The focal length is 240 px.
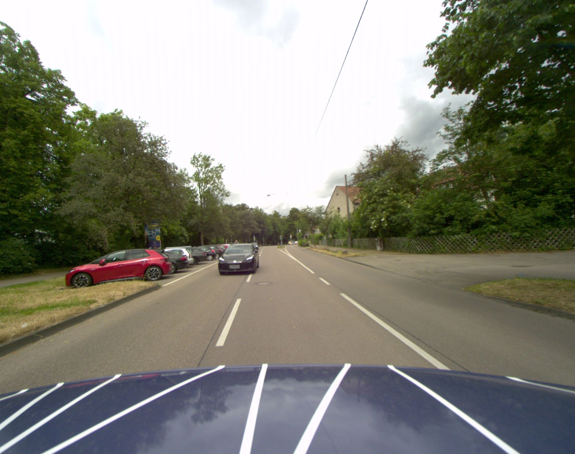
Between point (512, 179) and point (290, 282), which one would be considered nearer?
point (290, 282)

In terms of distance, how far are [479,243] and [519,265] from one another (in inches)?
197

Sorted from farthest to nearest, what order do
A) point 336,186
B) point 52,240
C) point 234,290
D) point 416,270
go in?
point 336,186 > point 52,240 > point 416,270 > point 234,290

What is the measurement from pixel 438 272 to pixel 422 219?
757 cm

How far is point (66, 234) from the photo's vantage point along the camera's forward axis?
19.7 metres

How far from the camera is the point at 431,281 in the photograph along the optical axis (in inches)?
365

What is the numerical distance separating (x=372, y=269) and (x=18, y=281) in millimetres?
19765

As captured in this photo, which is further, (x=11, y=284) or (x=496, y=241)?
(x=496, y=241)

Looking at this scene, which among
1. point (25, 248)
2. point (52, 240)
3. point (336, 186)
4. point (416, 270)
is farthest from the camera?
point (336, 186)

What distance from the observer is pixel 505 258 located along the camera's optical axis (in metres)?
13.7

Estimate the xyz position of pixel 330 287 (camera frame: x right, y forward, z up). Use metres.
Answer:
(1.46, 8.69, -2.15)

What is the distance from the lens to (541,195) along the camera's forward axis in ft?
50.3

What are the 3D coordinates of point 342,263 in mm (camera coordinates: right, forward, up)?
(3693, 17202, -2522)

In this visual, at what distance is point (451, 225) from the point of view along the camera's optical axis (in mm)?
17268

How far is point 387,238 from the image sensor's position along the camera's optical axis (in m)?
22.2

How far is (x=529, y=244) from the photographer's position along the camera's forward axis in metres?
14.6

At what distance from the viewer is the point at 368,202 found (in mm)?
22465

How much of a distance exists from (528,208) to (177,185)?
21619 millimetres

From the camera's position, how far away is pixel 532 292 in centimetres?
629

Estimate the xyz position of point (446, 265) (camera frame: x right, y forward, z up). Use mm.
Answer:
(7356, 12197, -1864)

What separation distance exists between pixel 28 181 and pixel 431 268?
23453 millimetres

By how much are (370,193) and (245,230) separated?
142ft
